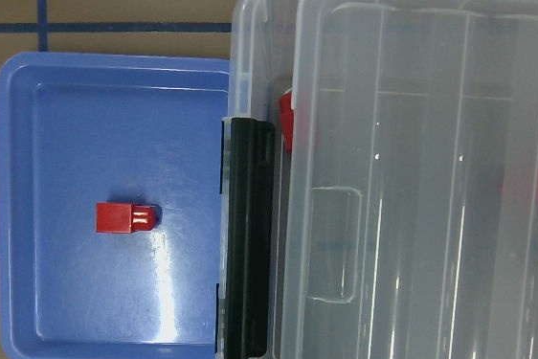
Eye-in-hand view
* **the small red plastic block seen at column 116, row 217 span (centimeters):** 5.8
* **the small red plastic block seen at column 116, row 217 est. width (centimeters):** 3.1
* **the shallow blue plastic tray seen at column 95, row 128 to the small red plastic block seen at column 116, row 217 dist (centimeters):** 10.4
